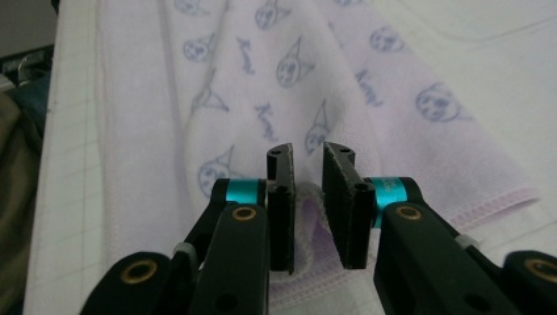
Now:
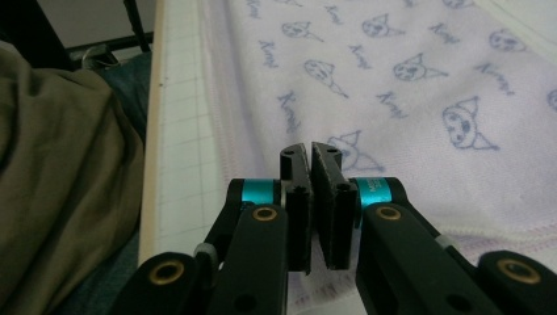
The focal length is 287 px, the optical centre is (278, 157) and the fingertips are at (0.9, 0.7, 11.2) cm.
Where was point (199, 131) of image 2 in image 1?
[85, 161]
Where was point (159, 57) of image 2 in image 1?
[49, 78]
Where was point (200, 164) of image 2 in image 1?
[84, 199]
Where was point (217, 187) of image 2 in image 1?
[101, 223]
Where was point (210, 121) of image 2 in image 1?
[98, 148]
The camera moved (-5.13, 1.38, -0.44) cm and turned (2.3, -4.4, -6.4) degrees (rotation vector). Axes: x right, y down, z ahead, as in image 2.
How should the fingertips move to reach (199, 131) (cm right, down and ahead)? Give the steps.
Same point in image 1: (85, 161)
Lens distortion: small
Without the rotation = (85, 161) rotated by (-2.3, 4.4, 6.4) degrees = (116, 153)
Parallax in x = 116 - 199 = -83 px
Pixels from centre = 116 - 278 = -162 px
Depth = (focal length · move right - pixels from centre · move ahead) / parallax = (287 · (-5.13) - (-162) · (-0.44)) / (-83) = (-1472.31 - 71.28) / (-83) = -1543.59 / (-83) = 18.6 cm
Right of the camera = (x - centre x) · depth / focal length = (199 - 278) · 18.6 / 287 = -5.1 cm
Down from the camera = (y - centre y) · depth / focal length = (131 - 157) · 18.6 / 287 = -1.7 cm
From the fingertips = (right, down, depth) - fingertips = (-5.1, -1.7, 18.6) - (0.9, 0.7, 11.2) = (-6.0, -2.4, 7.4) cm
Between the fingers? no
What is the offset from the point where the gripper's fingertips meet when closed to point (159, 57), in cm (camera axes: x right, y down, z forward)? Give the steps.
Same point in image 1: (49, 78)
Lens distortion: small
Without the rotation = (49, 78) rotated by (-2.3, 4.4, 6.4) degrees = (94, 72)
Parallax in x = 94 - 159 = -65 px
Pixels from centre = 94 - 278 = -184 px
Depth = (focal length · move right - pixels from centre · move ahead) / parallax = (287 · (-5.13) - (-184) · (-0.44)) / (-65) = (-1472.31 - 80.96) / (-65) = -1553.27 / (-65) = 23.9 cm
Right of the camera = (x - centre x) · depth / focal length = (159 - 278) · 23.9 / 287 = -9.9 cm
Down from the camera = (y - centre y) · depth / focal length = (57 - 157) · 23.9 / 287 = -8.3 cm
From the fingertips = (right, down, depth) - fingertips = (-9.9, -8.3, 23.9) - (0.9, 0.7, 11.2) = (-10.8, -9.0, 12.7) cm
Between the fingers? no
